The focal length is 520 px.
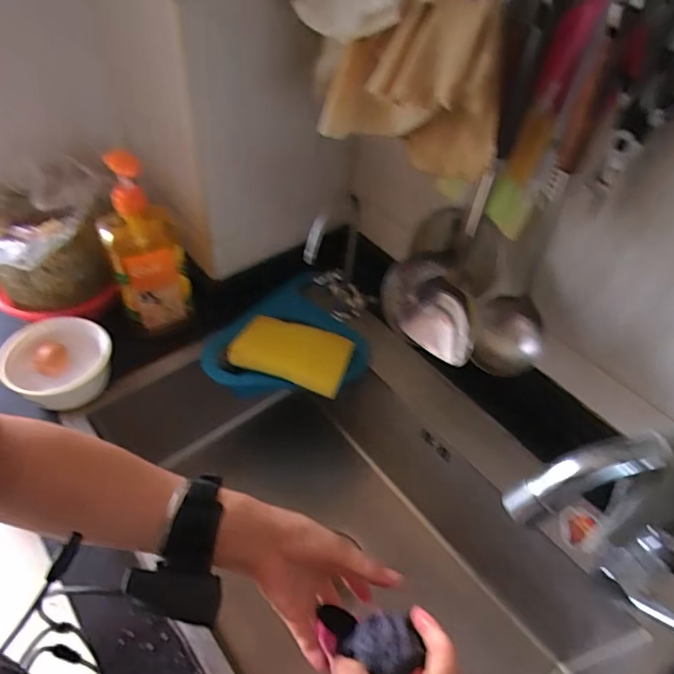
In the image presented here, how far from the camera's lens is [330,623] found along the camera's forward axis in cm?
45.9

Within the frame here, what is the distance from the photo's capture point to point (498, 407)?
2.330ft

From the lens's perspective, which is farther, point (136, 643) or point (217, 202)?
point (217, 202)

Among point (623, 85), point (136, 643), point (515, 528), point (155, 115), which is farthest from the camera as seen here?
point (155, 115)

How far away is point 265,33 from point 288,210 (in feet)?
0.859

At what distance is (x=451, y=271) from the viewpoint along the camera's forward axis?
0.593 m

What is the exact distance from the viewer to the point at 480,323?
57.0cm

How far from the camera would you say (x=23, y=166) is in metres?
0.737

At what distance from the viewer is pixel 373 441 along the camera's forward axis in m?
0.859

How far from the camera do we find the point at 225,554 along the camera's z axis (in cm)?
41.9

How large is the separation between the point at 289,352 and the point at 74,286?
0.314 m

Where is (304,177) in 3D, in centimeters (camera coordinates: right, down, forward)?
(-4.8, -23.6, 77.3)

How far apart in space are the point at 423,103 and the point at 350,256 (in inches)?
18.69

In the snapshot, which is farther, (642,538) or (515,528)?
(515,528)

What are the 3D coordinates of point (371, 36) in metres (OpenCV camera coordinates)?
(0.031, -0.270, 0.470)

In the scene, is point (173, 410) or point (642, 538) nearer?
point (642, 538)

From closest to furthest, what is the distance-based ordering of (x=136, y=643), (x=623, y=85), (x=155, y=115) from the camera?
1. (x=623, y=85)
2. (x=136, y=643)
3. (x=155, y=115)

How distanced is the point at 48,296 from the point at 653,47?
0.737m

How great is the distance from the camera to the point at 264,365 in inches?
28.15

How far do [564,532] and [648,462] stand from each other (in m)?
0.313

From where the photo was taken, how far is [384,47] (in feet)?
1.560

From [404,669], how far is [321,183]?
2.017 ft

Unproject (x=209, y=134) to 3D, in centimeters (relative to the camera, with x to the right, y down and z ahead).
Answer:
(-19.4, -30.9, 79.7)
